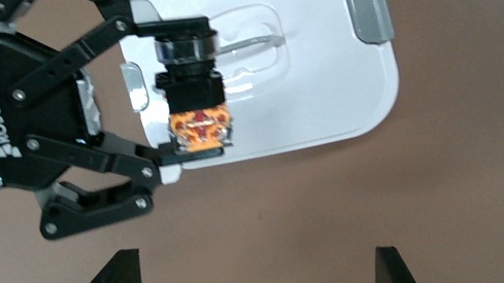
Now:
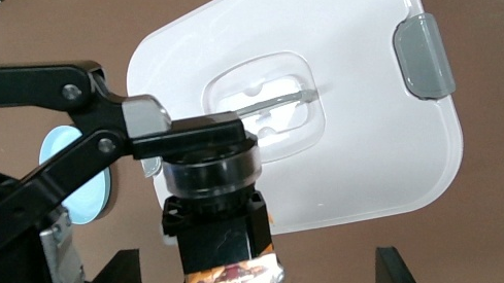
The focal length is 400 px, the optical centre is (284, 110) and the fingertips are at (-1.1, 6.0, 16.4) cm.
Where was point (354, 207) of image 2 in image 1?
[306, 133]
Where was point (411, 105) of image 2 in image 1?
[358, 48]
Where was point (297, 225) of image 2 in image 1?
[260, 150]
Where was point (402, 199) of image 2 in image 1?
[346, 126]
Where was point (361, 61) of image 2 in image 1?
[320, 12]
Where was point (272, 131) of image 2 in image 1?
[246, 70]
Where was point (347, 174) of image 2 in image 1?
[305, 106]
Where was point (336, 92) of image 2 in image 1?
[299, 37]
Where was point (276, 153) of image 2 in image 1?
[248, 90]
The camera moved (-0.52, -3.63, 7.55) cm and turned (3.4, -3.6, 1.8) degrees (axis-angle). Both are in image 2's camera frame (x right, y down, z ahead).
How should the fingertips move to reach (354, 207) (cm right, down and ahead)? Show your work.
In image 1: (306, 133)
Lens distortion: small
Without the rotation = (306, 133) rotated by (-3.4, 3.6, -1.8) degrees = (333, 156)
Shift in y = 156 - 207 = -51 px
Pixels from centre = 156 - 110 = 46 px
Depth = (focal length * move down - pixels from centre * move ahead) / shift = (400 * (-3.63) - 46 * 7.55) / (-51) = (-1452 - 347.3) / (-51) = -1799.3 / (-51) = 35.3 cm
Right of the camera = (x - centre x) * depth / focal length = (354 - 284) * 35.3 / 400 = 6.2 cm
Down from the camera = (y - centre y) * depth / focal length = (207 - 110) * 35.3 / 400 = 8.6 cm
Offset = (right, down, depth) - fingertips = (6.2, 8.6, 35.3) - (-1.1, 6.0, 16.4) = (7.3, 2.6, 18.9) cm
Is that point where the fingertips would close? no
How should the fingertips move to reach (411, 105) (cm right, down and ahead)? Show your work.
In image 1: (358, 48)
Lens distortion: small
Without the rotation = (358, 48) rotated by (-3.4, 3.6, -1.8) degrees = (382, 69)
Shift in y = 69 - 105 = -36 px
Pixels from centre = 69 - 110 = -41 px
Depth = (focal length * move down - pixels from centre * move ahead) / shift = (400 * (-3.63) - (-41) * 7.55) / (-36) = (-1452 - (-309.55)) / (-36) = -1142.45 / (-36) = 31.7 cm
Right of the camera = (x - centre x) * depth / focal length = (411 - 284) * 31.7 / 400 = 10.1 cm
Down from the camera = (y - centre y) * depth / focal length = (105 - 110) * 31.7 / 400 = -0.4 cm
Offset = (right, down, depth) - fingertips = (10.1, -0.4, 31.7) - (-1.1, 6.0, 16.4) = (11.2, -6.4, 15.3) cm
Is that point where the fingertips would close? no
